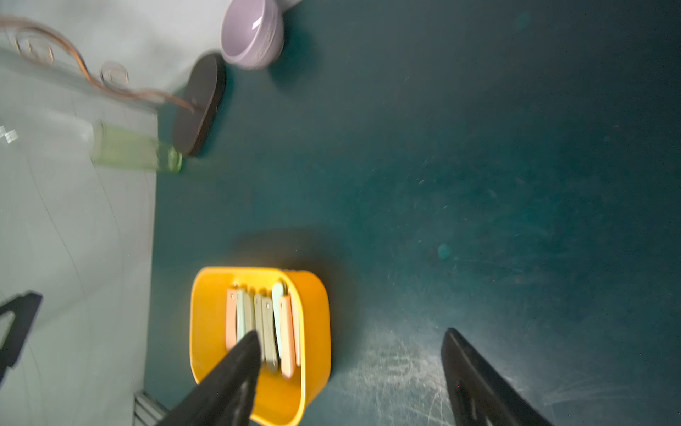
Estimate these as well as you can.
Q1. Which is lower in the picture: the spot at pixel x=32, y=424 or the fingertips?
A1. the spot at pixel x=32, y=424

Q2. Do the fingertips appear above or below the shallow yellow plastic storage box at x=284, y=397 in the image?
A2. above

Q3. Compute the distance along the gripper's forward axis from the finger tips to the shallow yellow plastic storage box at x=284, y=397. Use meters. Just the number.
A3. 0.110

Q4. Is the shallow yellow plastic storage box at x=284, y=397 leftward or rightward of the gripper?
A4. left

